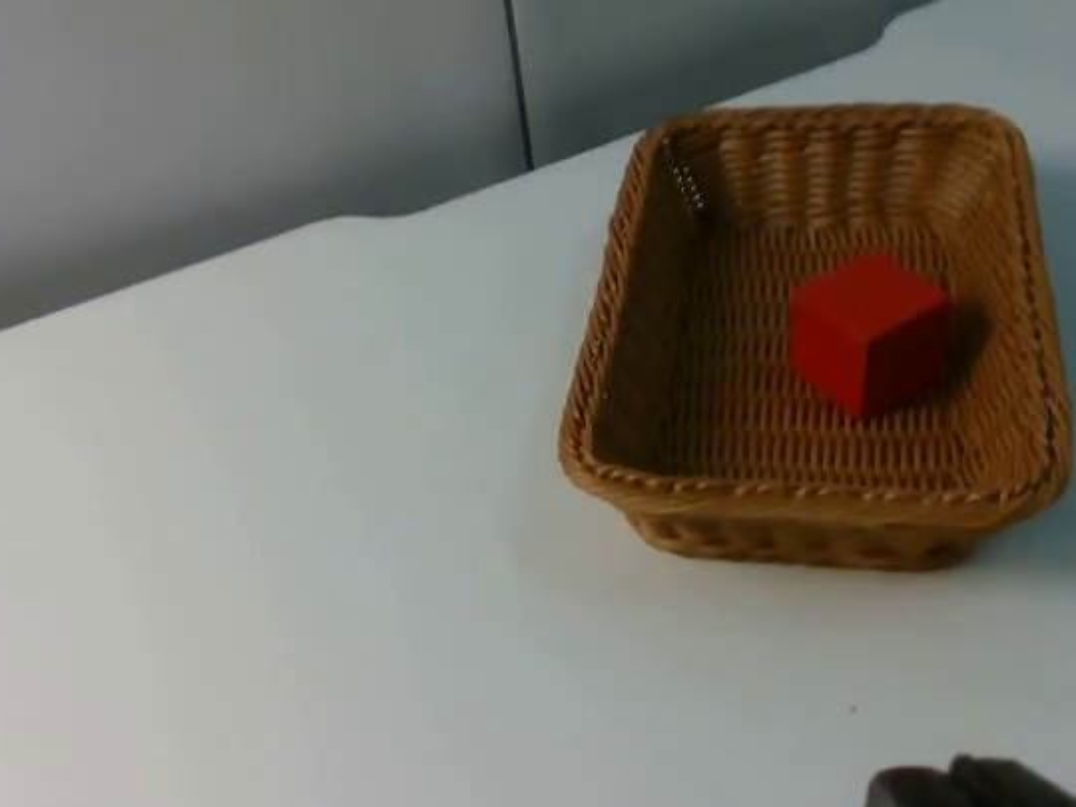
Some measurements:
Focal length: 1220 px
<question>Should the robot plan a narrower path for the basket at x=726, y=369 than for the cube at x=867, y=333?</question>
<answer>No</answer>
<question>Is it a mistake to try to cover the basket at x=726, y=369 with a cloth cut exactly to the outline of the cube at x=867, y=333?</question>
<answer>Yes</answer>
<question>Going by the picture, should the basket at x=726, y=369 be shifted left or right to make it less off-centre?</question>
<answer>Left</answer>
